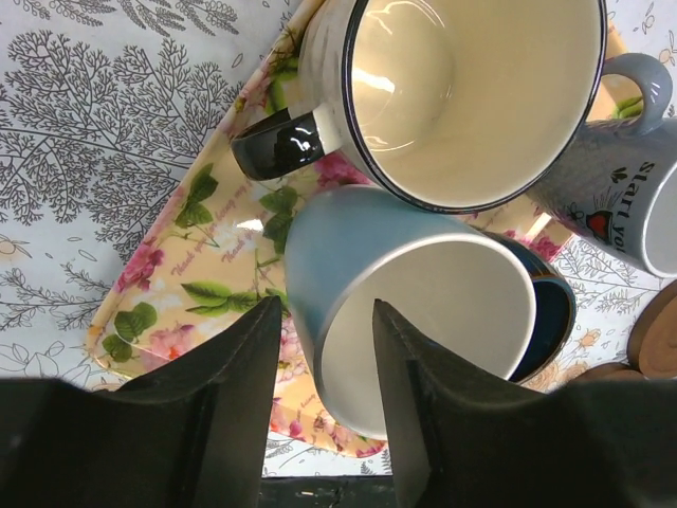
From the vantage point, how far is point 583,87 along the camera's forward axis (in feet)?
0.450

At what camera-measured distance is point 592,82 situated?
0.443ft

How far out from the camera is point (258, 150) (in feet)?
0.425

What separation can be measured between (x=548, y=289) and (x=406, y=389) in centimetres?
17.3

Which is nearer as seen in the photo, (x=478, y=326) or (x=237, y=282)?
(x=478, y=326)

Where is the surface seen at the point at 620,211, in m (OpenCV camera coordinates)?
(0.125, -0.020, 0.176)

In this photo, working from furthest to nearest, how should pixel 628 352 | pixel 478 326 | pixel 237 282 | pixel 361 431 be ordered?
pixel 628 352 > pixel 237 282 > pixel 478 326 > pixel 361 431

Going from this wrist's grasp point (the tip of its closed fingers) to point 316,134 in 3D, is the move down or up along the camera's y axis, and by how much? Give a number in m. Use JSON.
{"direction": "up", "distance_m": 0.056}

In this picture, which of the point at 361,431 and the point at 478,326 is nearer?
the point at 361,431

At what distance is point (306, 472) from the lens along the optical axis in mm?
308

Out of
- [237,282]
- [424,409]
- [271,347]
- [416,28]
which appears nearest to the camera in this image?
[424,409]

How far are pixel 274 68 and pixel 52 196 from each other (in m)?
0.116

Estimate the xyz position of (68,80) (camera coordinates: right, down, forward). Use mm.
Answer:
(-109, -73, 170)

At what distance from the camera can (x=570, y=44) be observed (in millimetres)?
138

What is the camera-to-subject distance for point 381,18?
0.620ft

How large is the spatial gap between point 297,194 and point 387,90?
0.068 metres

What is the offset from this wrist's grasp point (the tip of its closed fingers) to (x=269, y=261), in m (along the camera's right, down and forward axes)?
(-0.032, -0.016, 0.076)

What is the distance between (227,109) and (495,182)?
0.403ft

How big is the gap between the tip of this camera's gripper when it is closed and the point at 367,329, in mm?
49

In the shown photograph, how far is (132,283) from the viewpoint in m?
0.207

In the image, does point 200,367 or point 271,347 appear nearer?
point 200,367

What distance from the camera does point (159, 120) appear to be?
0.609 feet

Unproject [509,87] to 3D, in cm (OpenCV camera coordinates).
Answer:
(7.2, -6.8, 16.5)

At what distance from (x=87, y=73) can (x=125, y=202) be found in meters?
0.056

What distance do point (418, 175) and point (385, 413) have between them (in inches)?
3.68

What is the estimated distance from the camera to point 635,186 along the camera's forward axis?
17.0 cm

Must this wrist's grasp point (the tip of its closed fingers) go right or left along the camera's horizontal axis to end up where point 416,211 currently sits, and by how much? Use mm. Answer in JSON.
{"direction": "right", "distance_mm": 31}
